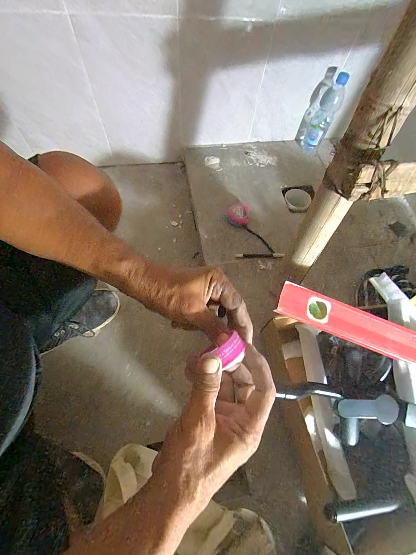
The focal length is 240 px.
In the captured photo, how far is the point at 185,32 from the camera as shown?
605 mm

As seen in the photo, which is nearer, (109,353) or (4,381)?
(4,381)

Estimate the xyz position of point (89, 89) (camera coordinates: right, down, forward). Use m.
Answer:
(-0.341, -0.540, 0.682)

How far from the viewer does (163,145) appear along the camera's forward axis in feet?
2.798

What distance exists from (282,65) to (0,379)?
938mm

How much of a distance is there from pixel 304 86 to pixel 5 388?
1.022 m

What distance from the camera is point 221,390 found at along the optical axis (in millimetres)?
278

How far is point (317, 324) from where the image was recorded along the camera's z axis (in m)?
0.436

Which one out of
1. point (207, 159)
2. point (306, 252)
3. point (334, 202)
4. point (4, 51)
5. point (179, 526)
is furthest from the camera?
point (207, 159)

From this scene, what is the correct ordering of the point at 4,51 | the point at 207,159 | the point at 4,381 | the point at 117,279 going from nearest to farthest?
the point at 117,279, the point at 4,381, the point at 4,51, the point at 207,159

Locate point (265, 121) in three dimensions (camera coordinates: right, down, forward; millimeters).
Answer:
(206, -555, 844)

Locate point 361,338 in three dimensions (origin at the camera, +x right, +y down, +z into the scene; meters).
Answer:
(0.288, 0.114, 0.445)

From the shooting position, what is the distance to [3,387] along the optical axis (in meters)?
0.335

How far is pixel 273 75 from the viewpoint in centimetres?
68.1

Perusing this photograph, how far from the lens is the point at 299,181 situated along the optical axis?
0.815 meters

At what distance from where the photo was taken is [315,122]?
0.866 m

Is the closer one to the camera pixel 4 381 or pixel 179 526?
pixel 179 526

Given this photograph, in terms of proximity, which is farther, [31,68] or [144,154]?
[144,154]

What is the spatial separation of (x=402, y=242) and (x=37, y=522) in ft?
3.202

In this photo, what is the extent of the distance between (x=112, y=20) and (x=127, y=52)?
0.228ft

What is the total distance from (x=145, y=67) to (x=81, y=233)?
65.5 centimetres

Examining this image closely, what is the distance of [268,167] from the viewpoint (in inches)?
33.56

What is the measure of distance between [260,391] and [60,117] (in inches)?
35.84
